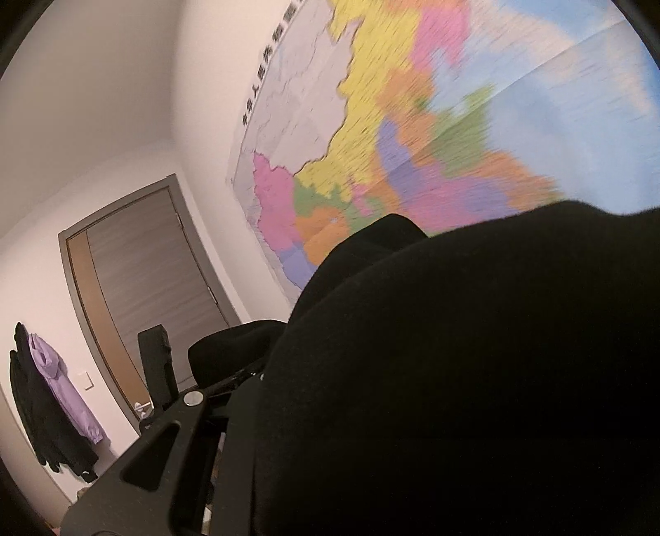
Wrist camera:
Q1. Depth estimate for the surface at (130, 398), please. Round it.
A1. 99 centimeters.

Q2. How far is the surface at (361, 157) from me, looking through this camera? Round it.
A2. 30 centimeters.

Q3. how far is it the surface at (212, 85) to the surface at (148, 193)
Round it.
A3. 110 centimeters.

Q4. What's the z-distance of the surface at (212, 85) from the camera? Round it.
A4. 56 centimeters.

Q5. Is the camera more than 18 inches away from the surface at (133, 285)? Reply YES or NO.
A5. YES.

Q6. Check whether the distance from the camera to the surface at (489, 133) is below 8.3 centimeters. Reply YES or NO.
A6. NO.

